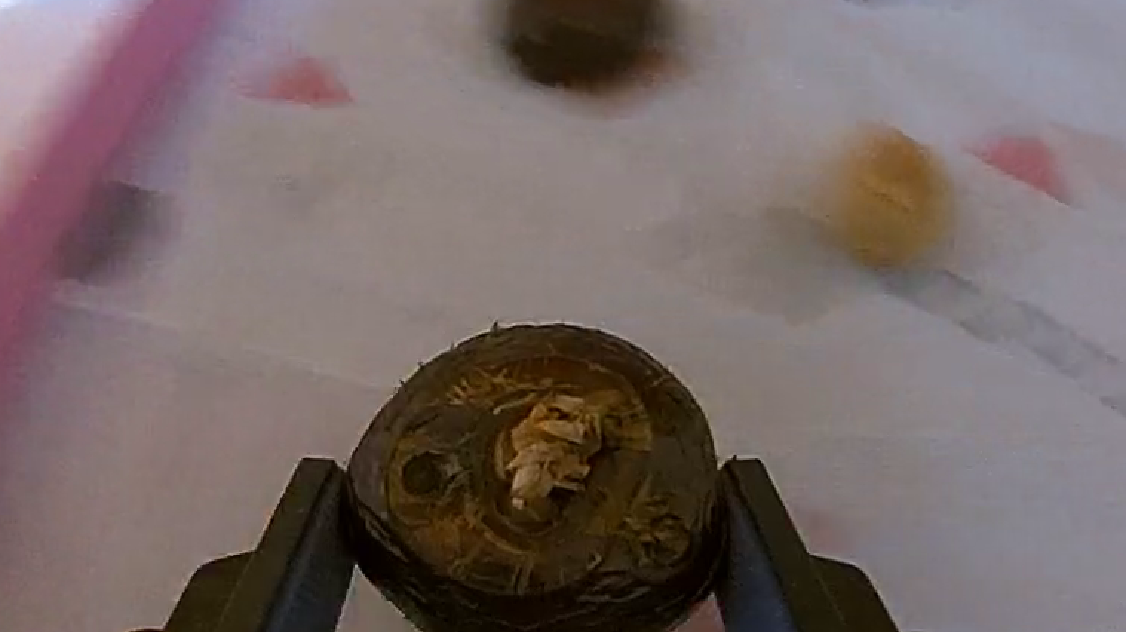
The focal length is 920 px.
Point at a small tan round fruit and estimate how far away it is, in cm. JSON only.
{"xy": [889, 195], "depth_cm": 16.8}
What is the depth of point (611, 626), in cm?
9.6
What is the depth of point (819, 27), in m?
0.228
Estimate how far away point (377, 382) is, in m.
0.171
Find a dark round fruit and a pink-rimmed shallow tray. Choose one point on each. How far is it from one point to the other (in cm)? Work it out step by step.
Dark round fruit: at (567, 576), depth ≈ 9.4 cm
Pink-rimmed shallow tray: at (24, 94), depth ≈ 24.2 cm
Offset across the image ≈ 17.3 cm
Depth offset = 24.2 - 9.4 = 14.8 cm
Distance = √(offset across the image² + depth offset²) = √(17.3² + 14.8²) = 22.8 cm
